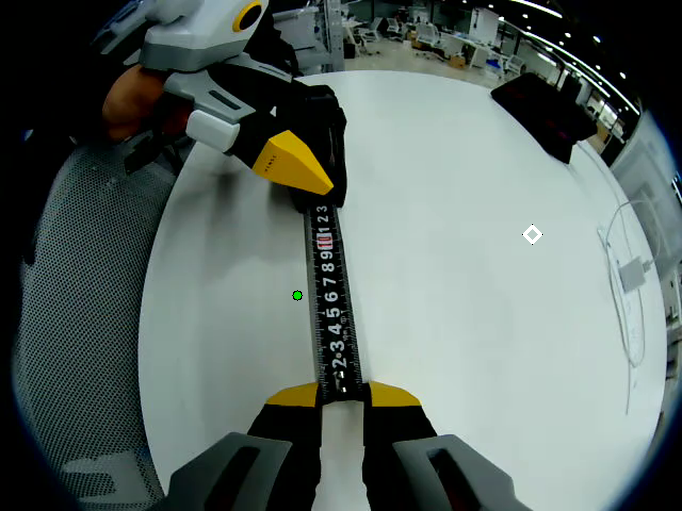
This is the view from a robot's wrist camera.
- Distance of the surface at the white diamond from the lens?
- Close to 16.5 cm.
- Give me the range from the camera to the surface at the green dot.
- Approximately 15.3 cm.
